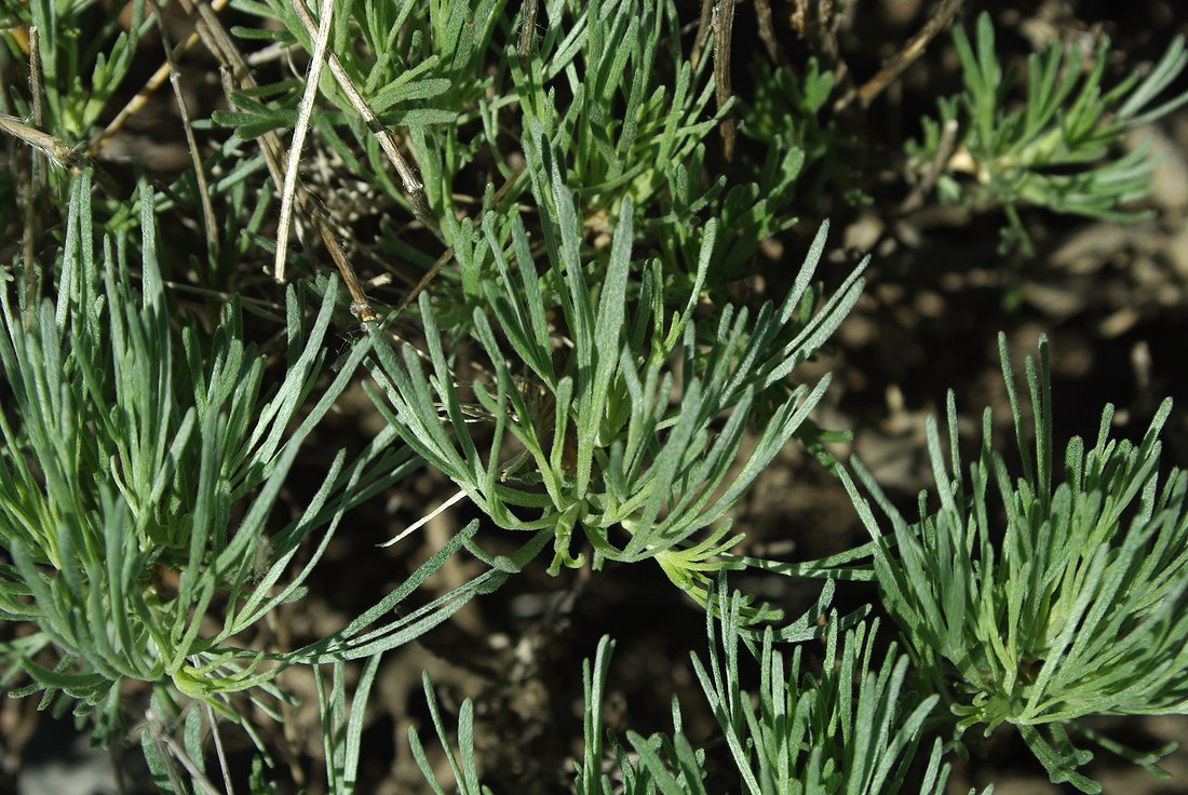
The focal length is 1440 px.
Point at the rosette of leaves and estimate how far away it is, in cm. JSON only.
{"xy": [756, 733], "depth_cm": 15.4}
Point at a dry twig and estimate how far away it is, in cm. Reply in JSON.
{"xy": [190, 144], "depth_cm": 17.2}
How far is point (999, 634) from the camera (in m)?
0.162
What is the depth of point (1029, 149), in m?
0.222
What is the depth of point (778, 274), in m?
0.218
